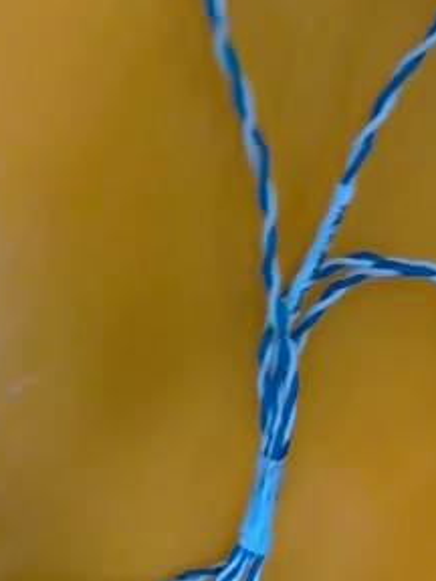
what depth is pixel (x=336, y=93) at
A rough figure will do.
12cm.
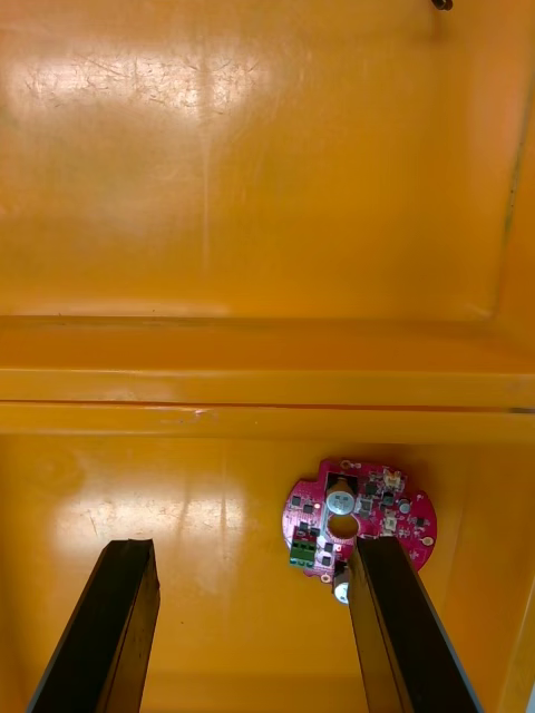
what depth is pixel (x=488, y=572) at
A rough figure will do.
24cm.
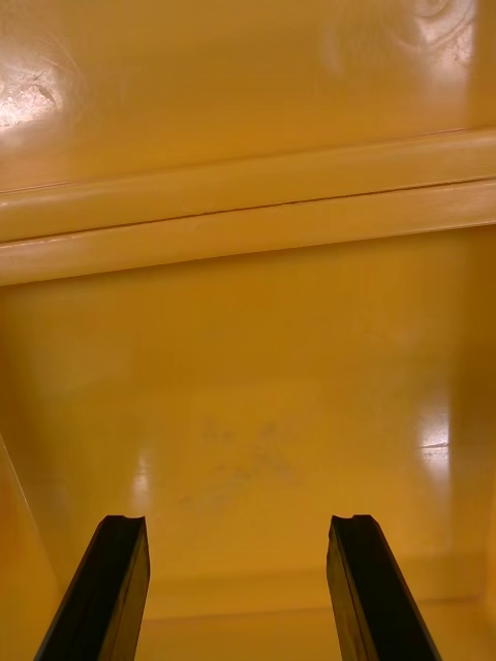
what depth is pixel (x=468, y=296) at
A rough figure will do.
22cm.
